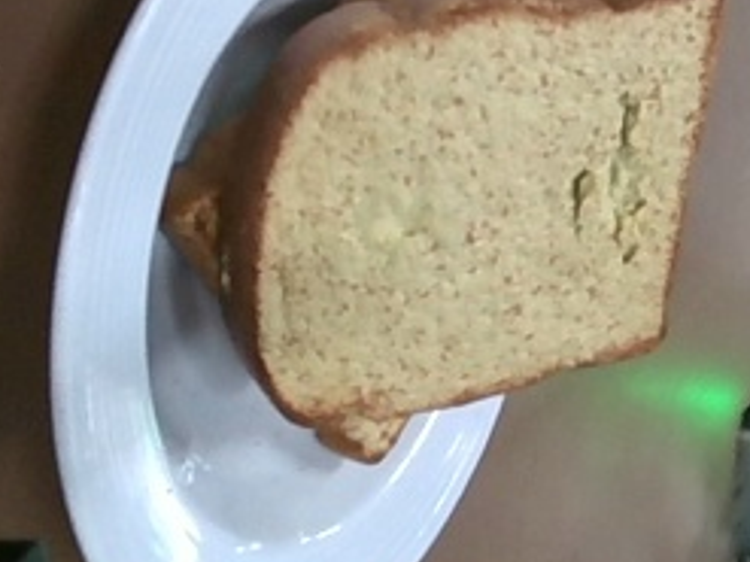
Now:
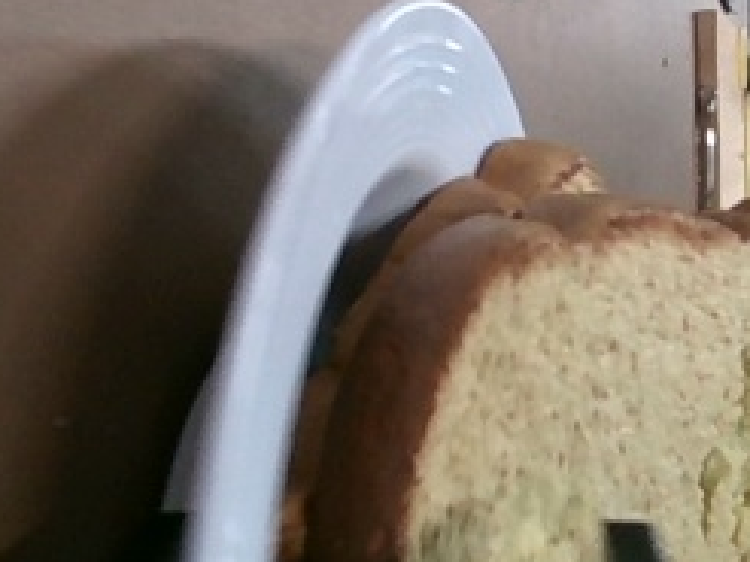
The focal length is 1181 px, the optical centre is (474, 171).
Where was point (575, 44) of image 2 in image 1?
out of view
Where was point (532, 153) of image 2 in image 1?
out of view
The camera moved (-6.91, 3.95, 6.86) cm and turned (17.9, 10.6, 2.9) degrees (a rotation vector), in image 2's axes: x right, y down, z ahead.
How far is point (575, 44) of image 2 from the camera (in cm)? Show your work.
Match in image 1: out of view, so can't triangulate
Depth ≈ 50.6 cm
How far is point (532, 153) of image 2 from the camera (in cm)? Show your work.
Match in image 1: out of view, so can't triangulate
Depth ≈ 24.7 cm
